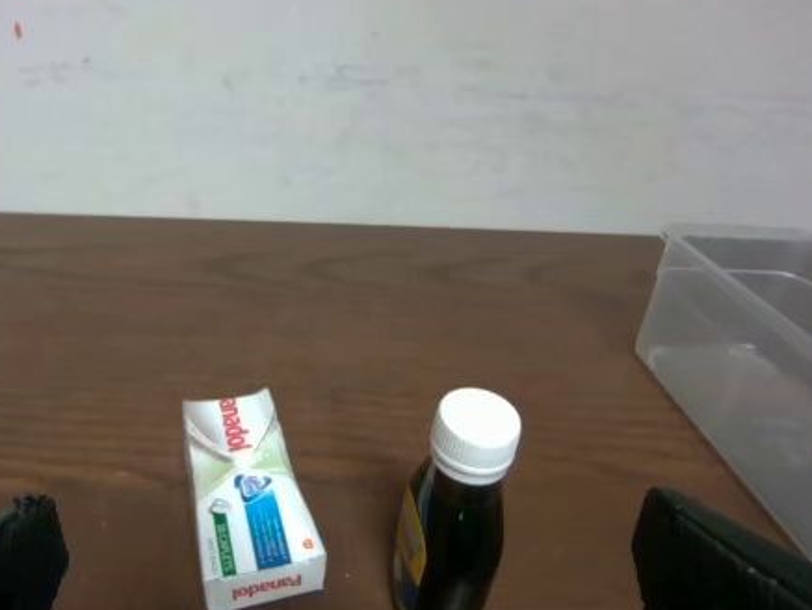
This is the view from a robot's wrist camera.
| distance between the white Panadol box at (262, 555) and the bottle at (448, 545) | 7.8 centimetres |
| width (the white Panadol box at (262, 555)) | 4.6 centimetres |
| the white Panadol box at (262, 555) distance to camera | 24.8 centimetres |
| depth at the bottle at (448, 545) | 22.0 centimetres |
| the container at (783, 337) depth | 30.8 centimetres |
